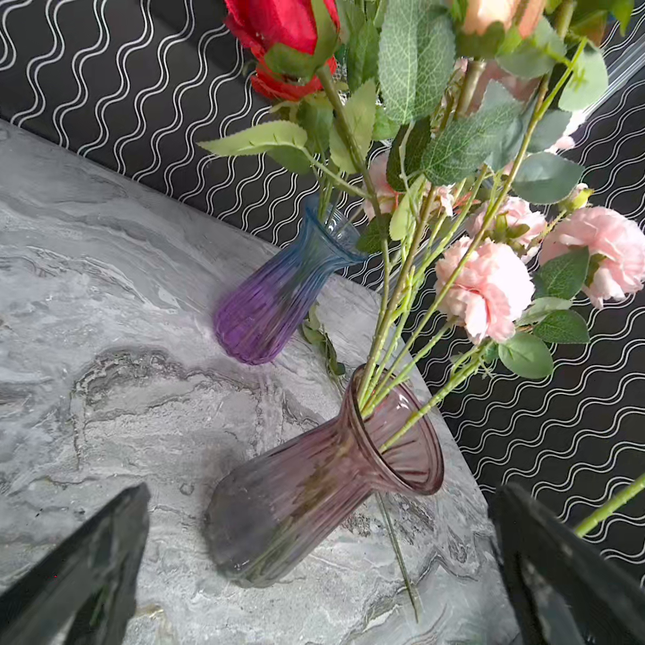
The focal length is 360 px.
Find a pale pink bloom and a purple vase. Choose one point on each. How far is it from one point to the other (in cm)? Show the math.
Pale pink bloom: at (595, 227), depth ≈ 27.3 cm
Purple vase: at (280, 502), depth ≈ 28.9 cm
Gap in the image plane ≈ 31.6 cm
Depth gap = 28.9 − 27.3 = 1.6 cm
Distance = √(gap in the image plane² + depth gap²) = √(31.6² + 1.6²) = 31.6 cm
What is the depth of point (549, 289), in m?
0.280
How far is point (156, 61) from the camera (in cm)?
53.3
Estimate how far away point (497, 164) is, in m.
0.182
